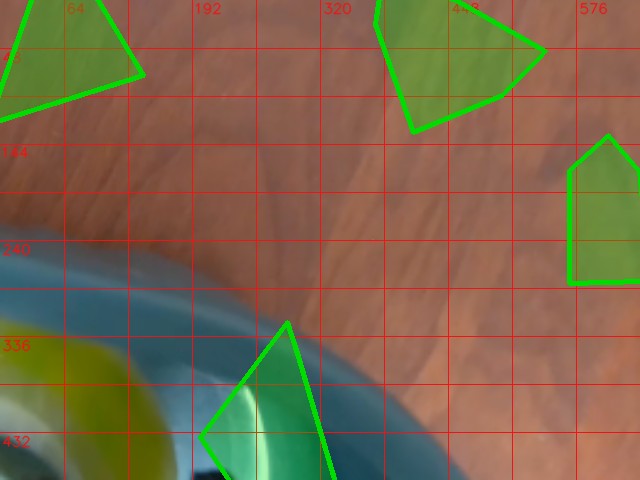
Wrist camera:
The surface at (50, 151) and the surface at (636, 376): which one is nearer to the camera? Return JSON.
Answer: {"answer": "surface at (50, 151)"}
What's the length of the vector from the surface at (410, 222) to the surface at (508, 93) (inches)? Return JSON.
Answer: {"answer_in": 1.2}
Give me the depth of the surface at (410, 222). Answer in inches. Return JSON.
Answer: {"answer_in": 5.4}
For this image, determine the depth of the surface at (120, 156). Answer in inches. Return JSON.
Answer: {"answer_in": 4.7}
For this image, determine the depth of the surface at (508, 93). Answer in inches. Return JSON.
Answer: {"answer_in": 5.4}
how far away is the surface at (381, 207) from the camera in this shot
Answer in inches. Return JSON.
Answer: {"answer_in": 5.3}
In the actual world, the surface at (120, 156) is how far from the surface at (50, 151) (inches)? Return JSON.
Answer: {"answer_in": 0.5}
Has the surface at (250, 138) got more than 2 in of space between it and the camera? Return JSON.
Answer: {"answer": true}
